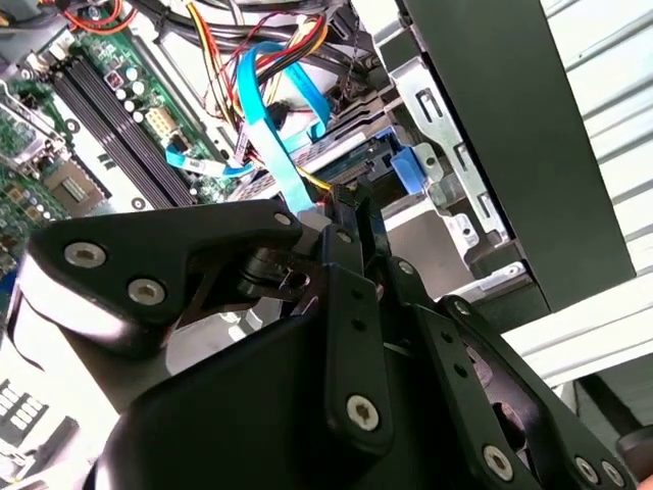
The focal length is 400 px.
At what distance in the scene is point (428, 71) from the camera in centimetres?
13.6

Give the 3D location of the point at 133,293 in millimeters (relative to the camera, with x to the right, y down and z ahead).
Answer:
(-33, 9, 68)

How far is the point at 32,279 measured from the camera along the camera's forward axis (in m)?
0.065

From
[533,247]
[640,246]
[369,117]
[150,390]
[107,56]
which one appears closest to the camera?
[150,390]

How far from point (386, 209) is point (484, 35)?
0.076 m

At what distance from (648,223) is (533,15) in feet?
0.989

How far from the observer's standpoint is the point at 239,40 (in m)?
0.230

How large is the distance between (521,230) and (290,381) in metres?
0.120

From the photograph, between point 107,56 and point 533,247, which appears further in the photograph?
point 107,56

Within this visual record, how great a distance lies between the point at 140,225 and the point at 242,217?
0.027m

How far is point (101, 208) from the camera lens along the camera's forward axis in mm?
338

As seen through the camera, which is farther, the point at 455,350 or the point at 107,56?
the point at 107,56

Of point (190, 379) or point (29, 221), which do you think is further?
point (29, 221)

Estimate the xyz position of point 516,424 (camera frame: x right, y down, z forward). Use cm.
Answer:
(4.7, 4.5, 9.8)

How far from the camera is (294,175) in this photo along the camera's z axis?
0.467ft

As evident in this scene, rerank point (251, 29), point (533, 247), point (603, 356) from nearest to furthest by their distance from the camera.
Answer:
point (533, 247) → point (251, 29) → point (603, 356)

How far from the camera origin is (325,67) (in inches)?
9.17

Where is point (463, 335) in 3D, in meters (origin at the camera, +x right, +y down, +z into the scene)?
(0.039, 0.026, 0.114)

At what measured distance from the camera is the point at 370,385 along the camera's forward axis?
0.232 ft

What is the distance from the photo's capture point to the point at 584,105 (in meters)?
0.295

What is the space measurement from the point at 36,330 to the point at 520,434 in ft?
0.347

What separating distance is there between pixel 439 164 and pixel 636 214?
27.4 centimetres

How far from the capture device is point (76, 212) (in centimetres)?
33.9
